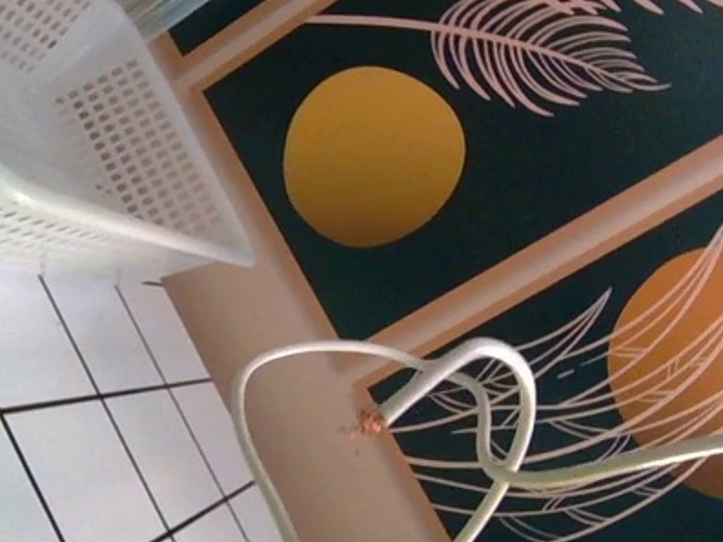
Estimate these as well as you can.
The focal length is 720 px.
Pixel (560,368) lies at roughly 667 millimeters from the camera.
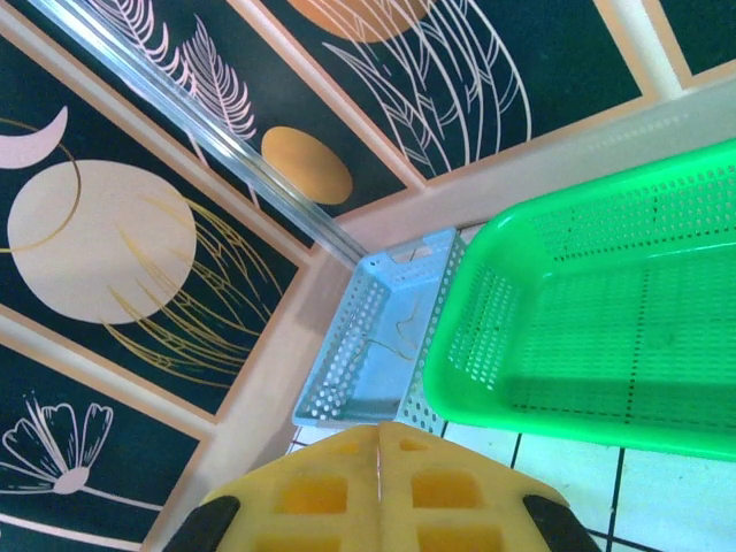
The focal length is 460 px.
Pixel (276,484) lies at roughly 68 millimeters from the camera.
